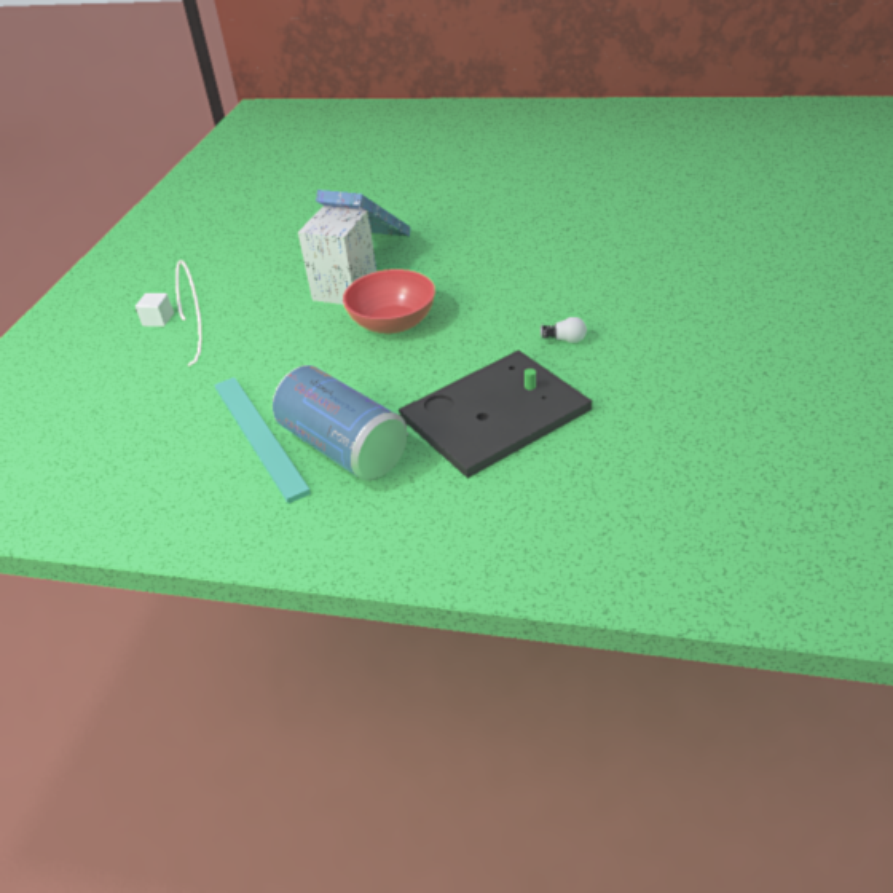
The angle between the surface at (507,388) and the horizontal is 0 deg.
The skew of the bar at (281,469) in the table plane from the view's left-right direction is 60 deg.
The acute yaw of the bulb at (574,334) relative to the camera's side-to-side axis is 0 deg.
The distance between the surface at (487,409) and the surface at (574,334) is 144 millimetres.
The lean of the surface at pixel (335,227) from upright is 89 deg.
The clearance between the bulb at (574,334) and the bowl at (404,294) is 121 millimetres.
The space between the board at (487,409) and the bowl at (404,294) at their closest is 102 millimetres.
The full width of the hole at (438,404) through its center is 29 millimetres.
